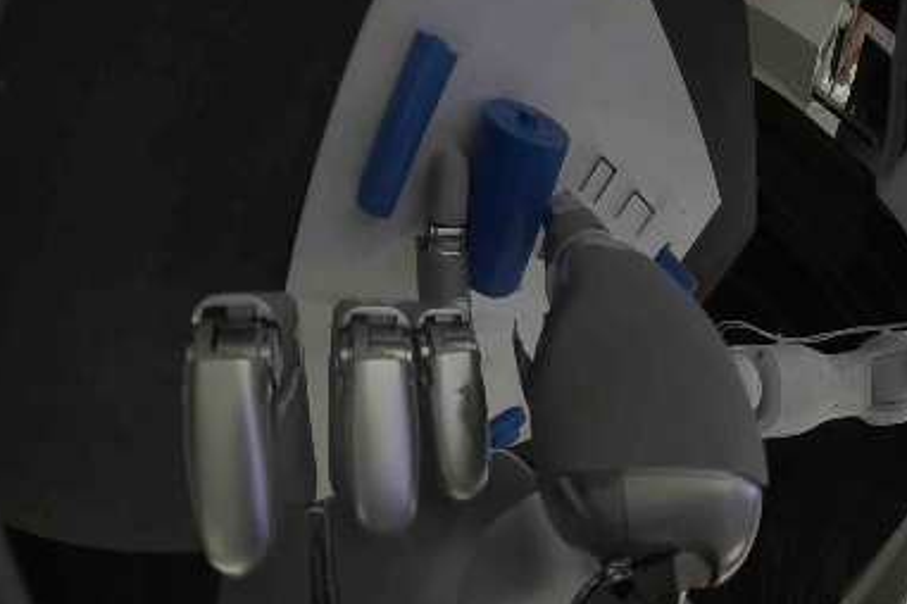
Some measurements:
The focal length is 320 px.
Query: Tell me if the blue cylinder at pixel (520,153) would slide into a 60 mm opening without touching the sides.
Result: Yes.
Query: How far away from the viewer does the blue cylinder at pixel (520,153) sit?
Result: Approx. 0.103 m.
